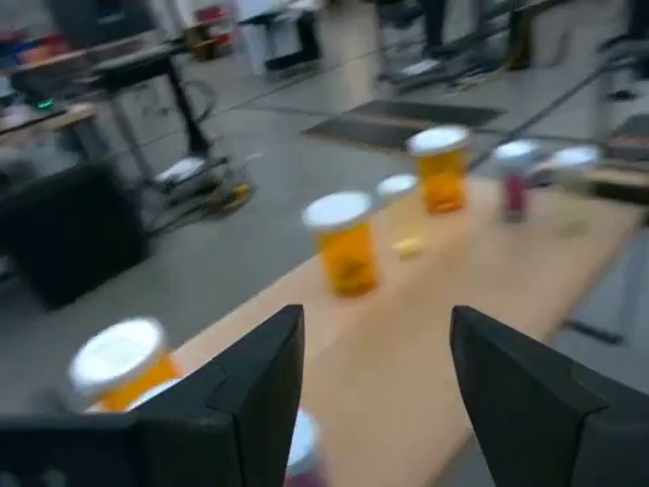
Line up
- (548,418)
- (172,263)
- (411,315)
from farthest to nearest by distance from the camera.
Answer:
(172,263) → (411,315) → (548,418)

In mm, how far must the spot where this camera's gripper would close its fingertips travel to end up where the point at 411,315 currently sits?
192

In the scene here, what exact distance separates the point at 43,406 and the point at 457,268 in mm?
1918

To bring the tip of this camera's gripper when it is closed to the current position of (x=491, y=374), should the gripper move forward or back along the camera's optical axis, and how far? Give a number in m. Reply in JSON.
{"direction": "back", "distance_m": 0.027}

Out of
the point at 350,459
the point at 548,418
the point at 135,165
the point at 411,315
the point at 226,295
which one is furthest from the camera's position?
the point at 135,165

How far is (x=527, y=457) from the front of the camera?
6.9 centimetres

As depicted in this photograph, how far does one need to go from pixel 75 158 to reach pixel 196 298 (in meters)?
1.247

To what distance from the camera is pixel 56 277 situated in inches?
89.57

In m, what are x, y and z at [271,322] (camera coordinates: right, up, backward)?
(-0.011, -0.017, -0.094)

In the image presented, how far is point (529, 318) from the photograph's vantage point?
0.267 metres

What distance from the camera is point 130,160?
3.274m

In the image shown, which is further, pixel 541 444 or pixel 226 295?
pixel 226 295

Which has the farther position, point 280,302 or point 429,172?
point 429,172

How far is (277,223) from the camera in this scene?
8.424ft

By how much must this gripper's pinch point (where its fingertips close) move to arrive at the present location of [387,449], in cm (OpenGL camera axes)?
(1.8, -8.4, -10.8)

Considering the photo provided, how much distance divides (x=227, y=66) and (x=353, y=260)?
595.3 centimetres

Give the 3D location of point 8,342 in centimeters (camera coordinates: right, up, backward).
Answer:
(-151.7, -47.8, -213.2)

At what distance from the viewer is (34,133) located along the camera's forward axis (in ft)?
7.662

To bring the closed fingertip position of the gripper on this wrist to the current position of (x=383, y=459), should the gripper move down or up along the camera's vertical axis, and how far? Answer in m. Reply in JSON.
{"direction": "down", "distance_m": 0.086}

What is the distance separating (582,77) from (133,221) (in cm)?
359.8

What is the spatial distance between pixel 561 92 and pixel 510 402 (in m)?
3.938

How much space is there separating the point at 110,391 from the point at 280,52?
5.930m

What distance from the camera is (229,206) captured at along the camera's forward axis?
292.6 cm

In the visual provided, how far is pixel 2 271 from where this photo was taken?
2.722 m

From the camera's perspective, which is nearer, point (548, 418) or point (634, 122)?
point (548, 418)

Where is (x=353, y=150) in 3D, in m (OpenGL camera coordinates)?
(0.219, 0.689, -3.269)

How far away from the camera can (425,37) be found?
14.131 ft
